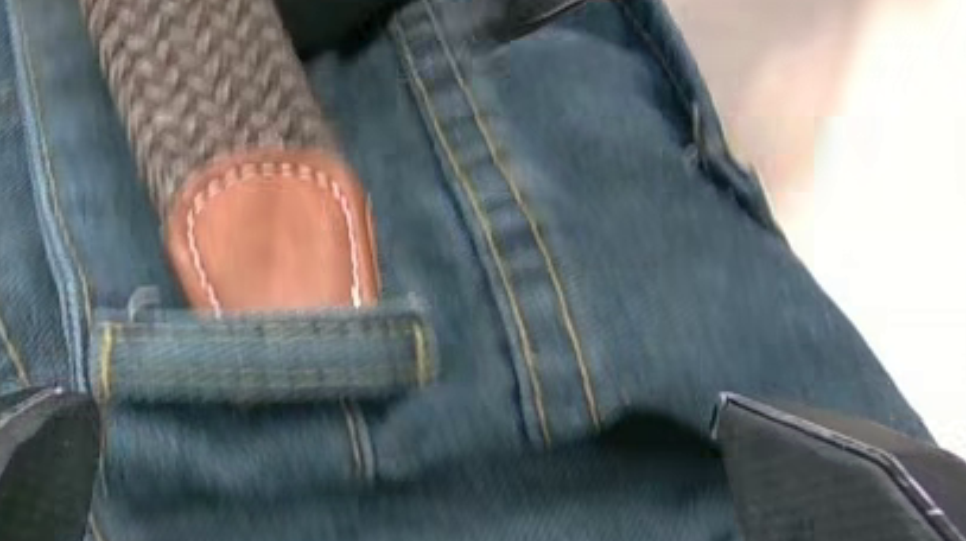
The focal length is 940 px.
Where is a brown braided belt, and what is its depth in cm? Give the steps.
Position in the image: (259, 202)
Edge pixels: (112, 88), (284, 27)
Span in pixels = √((284 − 112)² + (88 − 27)²) = 182 px
Actual span ≈ 3.2 cm
Distance from the camera = focal length × actual span ÷ span in pixels = 940 × 3.2 ÷ 182 = 16.5 cm
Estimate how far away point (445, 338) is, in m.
0.160
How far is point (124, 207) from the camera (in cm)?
16.4
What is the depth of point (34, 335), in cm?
16.6
